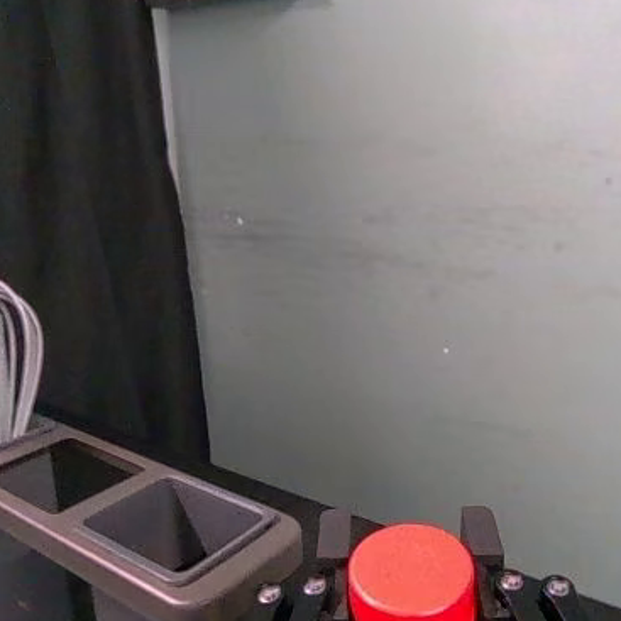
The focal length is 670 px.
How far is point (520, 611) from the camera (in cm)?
12.4
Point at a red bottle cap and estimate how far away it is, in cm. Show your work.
Location: (413, 598)
Opposite edges: (347, 597), (478, 597)
Size in pixels = 478 - 347 = 131 px
Actual size ≈ 2.5 cm
Depth = focal length × actual size / size in pixels = 670 × 2.5 / 131 = 12.8 cm
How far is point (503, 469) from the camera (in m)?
0.802
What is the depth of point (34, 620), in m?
0.346
